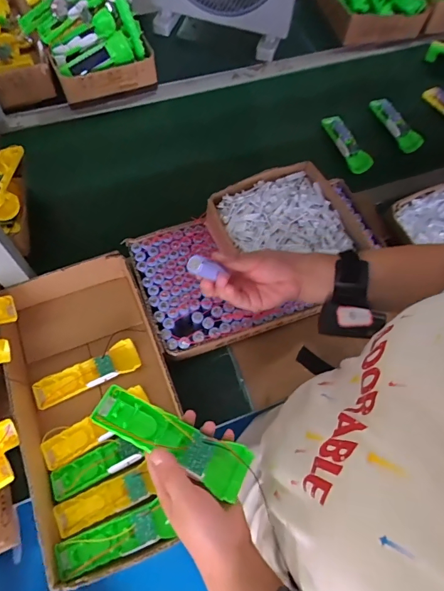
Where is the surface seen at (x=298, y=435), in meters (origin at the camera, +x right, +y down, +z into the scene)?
(0.070, 0.129, 0.364)

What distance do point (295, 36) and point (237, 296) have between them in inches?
32.53

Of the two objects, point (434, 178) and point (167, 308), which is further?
point (434, 178)

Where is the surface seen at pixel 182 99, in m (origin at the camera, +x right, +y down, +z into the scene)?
(-0.095, -0.466, 0.944)

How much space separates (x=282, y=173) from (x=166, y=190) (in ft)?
1.558

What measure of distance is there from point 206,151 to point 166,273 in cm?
50.7

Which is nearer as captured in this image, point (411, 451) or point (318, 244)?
point (411, 451)

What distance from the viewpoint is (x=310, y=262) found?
0.460 meters

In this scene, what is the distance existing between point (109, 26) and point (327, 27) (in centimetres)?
49.3

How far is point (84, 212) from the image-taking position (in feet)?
3.386

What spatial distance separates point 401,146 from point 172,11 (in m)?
0.721

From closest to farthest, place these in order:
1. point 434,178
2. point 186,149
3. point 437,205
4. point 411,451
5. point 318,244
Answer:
1. point 411,451
2. point 318,244
3. point 437,205
4. point 434,178
5. point 186,149

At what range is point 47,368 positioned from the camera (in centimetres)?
64.3

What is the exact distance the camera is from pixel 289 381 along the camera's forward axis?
25.69 inches

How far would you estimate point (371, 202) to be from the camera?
2.631 feet

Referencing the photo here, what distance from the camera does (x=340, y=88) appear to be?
100.2 centimetres

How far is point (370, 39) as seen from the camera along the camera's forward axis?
3.211 ft

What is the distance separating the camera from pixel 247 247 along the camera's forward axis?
0.618 metres

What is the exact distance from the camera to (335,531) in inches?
9.52

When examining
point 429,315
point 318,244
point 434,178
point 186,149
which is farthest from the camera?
point 186,149

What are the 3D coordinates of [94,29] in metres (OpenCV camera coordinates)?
(-0.272, -0.567, 0.847)

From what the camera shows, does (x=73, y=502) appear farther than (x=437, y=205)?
No

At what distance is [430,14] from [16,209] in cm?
106.4
